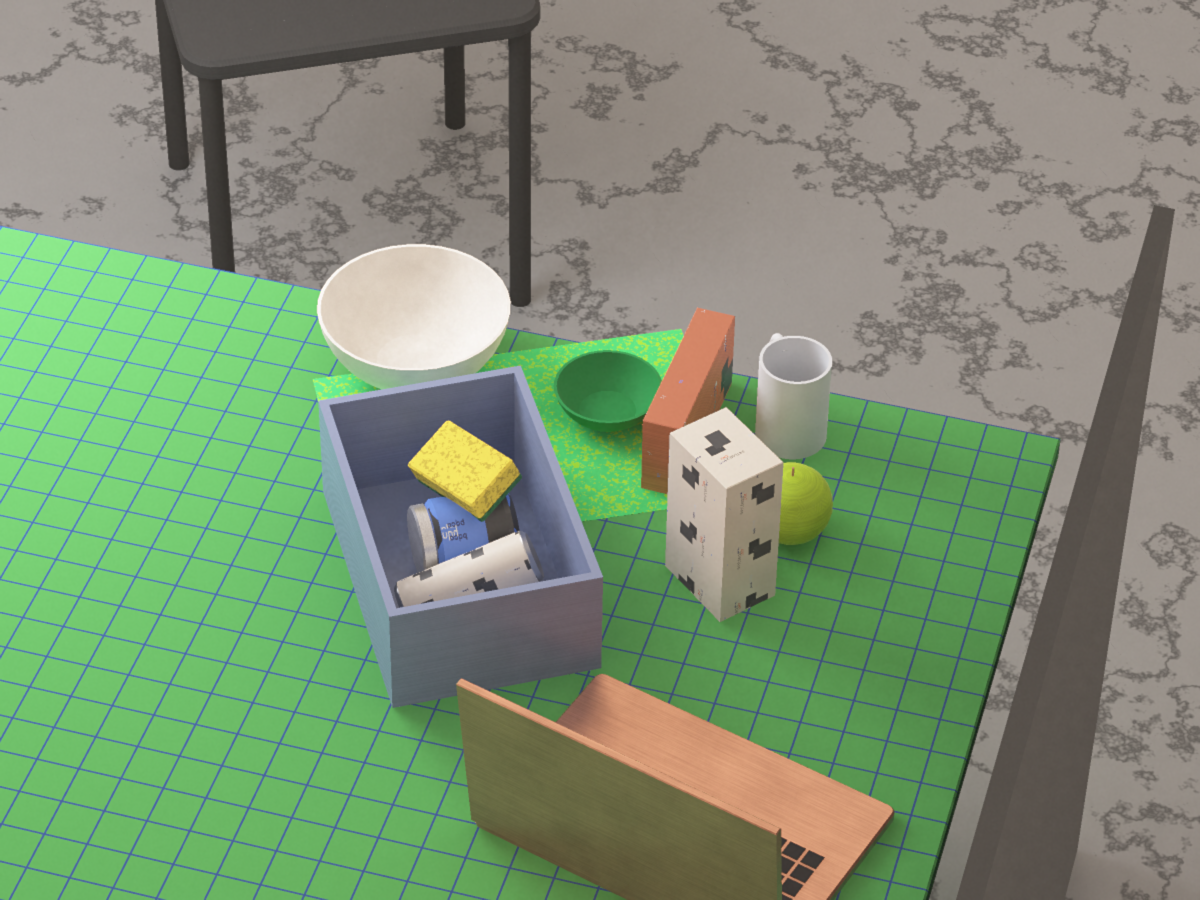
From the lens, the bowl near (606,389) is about 375 centimetres away.
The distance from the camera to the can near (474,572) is 345 centimetres.
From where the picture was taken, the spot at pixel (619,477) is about 366 centimetres away.
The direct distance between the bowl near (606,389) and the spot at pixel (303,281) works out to 115 centimetres.
